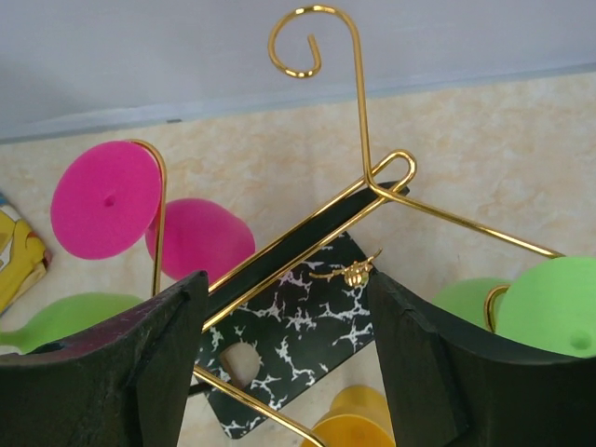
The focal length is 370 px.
Under 20 centimetres from the camera, the spot at x=347, y=285? Yes or no?

no

Depth to the spot at x=30, y=163, please.

approx. 63.5 centimetres

Distance of the spot at x=562, y=333 from the lens?

approx. 16.3 centimetres

Quick one: depth of the spot at x=86, y=86?

approx. 55.7 centimetres

What's the camera's distance to the spot at x=575, y=123?

approx. 45.4 centimetres

Along the viewing direction, how far away is the spot at x=179, y=405?

approx. 11.0 centimetres

Please compute the straight-line distance between the spot at x=575, y=123 and the spot at x=347, y=285.

approx. 35.2 centimetres

